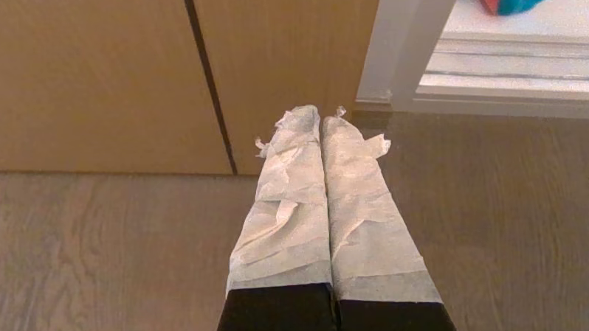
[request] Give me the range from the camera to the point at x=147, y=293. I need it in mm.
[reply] 667
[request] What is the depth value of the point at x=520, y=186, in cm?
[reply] 74.1
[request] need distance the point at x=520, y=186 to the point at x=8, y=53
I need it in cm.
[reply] 69.8
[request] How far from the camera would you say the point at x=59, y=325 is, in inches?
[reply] 25.5
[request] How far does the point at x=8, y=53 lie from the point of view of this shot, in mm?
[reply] 437
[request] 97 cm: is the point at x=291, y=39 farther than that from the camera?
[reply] no
